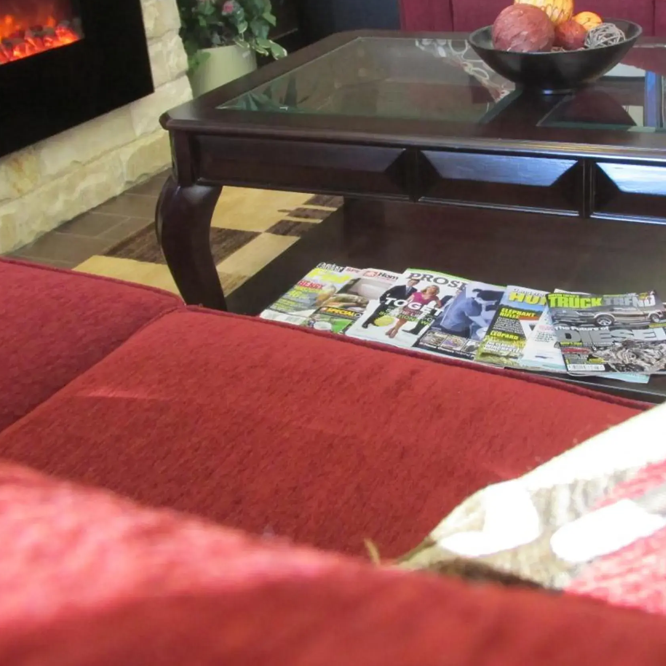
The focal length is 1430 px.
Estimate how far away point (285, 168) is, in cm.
224.2
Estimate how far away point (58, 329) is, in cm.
167.6
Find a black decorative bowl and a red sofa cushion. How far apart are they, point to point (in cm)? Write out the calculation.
Black decorative bowl: pixel (554, 61), depth: about 221.7 cm
Red sofa cushion: pixel (301, 429), depth: about 148.0 cm
Gap in the image plane: about 57.7 cm
Depth gap = 221.7 - 148.0 = 73.7 cm
Straight-line distance = sqrt(gap in the image plane^2 + depth gap^2) = sqrt(57.7^2 + 73.7^2) = 93.6 cm
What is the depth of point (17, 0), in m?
2.963
